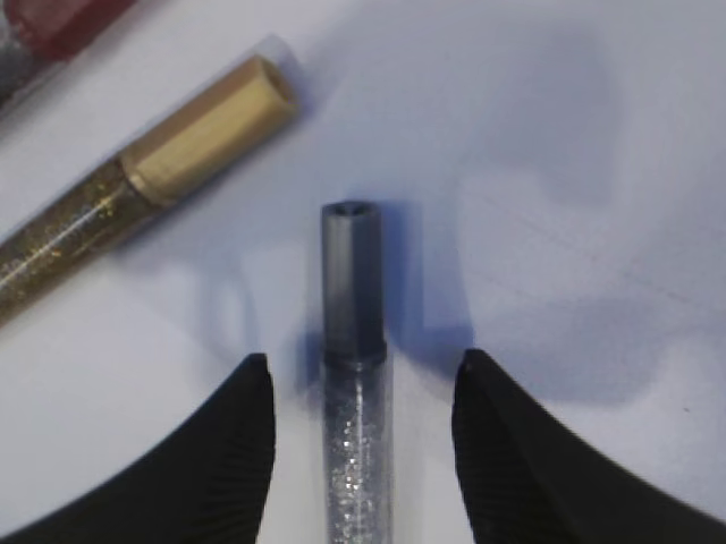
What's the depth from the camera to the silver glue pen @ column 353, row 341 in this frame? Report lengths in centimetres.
11.0cm
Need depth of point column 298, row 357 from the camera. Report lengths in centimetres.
12.7cm
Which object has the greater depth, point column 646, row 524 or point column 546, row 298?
point column 546, row 298
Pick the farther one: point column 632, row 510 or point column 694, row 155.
point column 694, row 155
